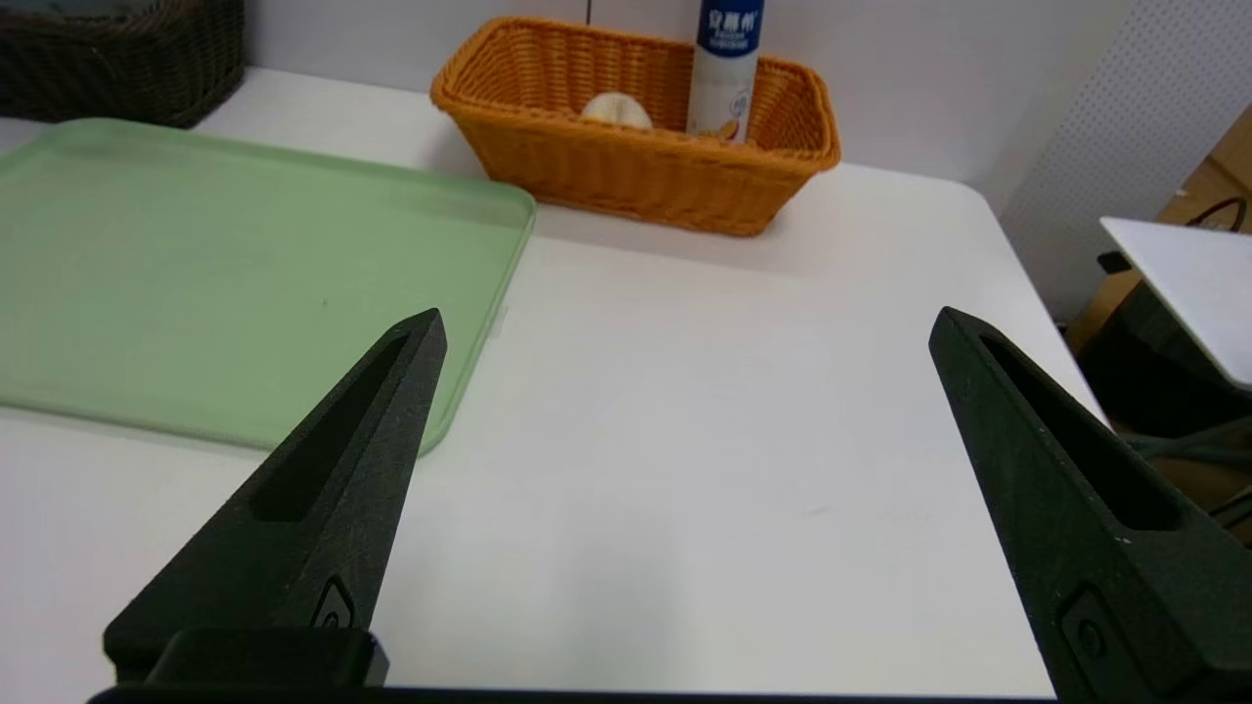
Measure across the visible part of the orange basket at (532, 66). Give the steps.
True size ≈ 28.1 cm
Edges: (431, 91), (838, 162)
Size in the image = sqrt((838 - 431)^2 + (162 - 91)^2) = 413 px
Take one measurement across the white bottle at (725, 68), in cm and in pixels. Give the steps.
True size ≈ 4.7 cm
Edges: (694, 65), (755, 72)
Size in the image = sqrt((755 - 694)^2 + (72 - 65)^2) = 61 px
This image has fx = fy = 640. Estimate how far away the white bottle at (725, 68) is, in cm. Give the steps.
Distance from the camera = focal length * true size / size in the image = 640 * 4.7 / 61 = 49.3 cm
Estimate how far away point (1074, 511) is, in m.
0.083
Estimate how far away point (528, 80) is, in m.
0.573
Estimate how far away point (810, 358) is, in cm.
42.1
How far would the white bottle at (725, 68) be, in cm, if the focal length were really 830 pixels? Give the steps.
Distance from the camera = focal length * true size / size in the image = 830 * 4.7 / 61 = 64.0 cm
